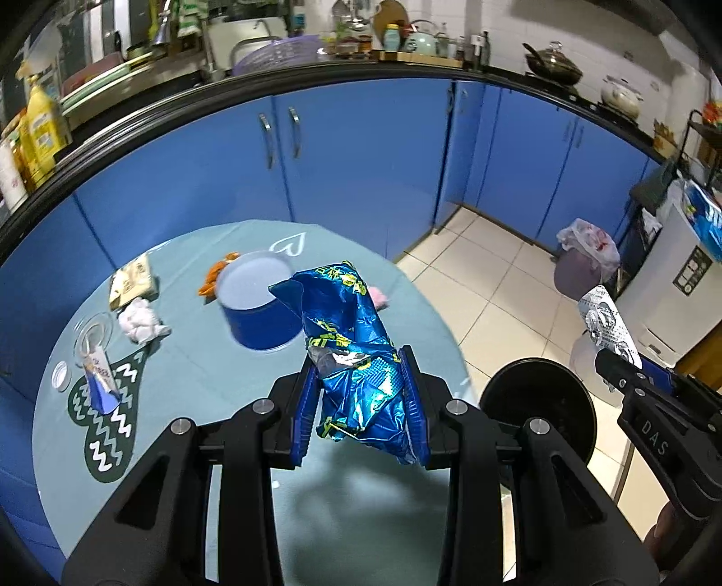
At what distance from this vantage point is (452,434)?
0.067 m

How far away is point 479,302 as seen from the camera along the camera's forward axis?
40.53 inches

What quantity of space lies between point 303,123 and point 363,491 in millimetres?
580

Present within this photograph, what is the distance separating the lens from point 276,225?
0.364m

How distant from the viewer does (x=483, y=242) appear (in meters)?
1.274

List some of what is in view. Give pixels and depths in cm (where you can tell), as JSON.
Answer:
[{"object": "round table", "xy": [218, 383], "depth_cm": 20.9}, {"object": "crumpled blue foil snack bag", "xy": [348, 343], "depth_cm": 10.3}, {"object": "clear cup", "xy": [93, 336]}, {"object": "blue round tin", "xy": [257, 307], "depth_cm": 20.2}, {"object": "beige packet", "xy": [133, 282], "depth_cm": 25.6}, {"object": "white lid", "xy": [61, 375]}]

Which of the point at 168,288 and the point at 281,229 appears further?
the point at 281,229

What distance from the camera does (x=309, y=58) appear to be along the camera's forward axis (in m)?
0.528

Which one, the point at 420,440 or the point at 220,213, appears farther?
the point at 220,213

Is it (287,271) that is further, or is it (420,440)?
(287,271)

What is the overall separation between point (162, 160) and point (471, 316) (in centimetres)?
102.8

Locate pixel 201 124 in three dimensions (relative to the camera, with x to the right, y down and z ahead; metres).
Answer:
(-0.248, -0.260, 0.328)

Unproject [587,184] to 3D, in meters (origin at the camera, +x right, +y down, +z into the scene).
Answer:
(1.012, -0.472, 0.864)

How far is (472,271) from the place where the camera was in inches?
44.85

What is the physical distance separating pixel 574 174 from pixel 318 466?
1.379m

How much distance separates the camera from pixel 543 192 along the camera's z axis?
1.059 meters

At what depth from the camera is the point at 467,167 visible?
123.1cm
